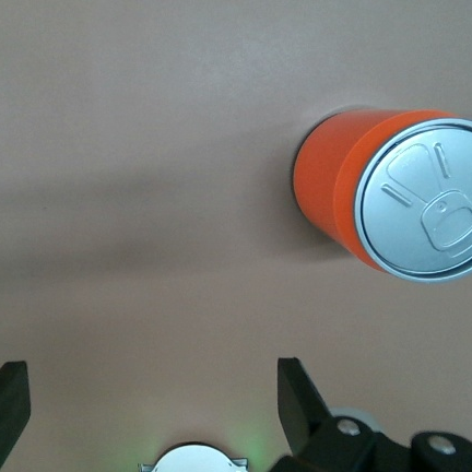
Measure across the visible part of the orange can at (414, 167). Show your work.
Actual size ~ 16.3 cm
Edge pixels: (379, 269), (434, 110)
Size in the image = sqrt((434 - 379)**2 + (269 - 110)**2) = 168 px
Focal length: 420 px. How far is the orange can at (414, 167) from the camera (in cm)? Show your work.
Depth = focal length * actual size / size in the image = 420 * 16.3 / 168 = 40.8 cm
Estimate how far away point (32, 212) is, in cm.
61.8
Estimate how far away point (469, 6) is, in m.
0.551
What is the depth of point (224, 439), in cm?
71.2
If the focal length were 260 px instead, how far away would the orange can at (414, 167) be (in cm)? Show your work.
Depth = focal length * actual size / size in the image = 260 * 16.3 / 168 = 25.2 cm
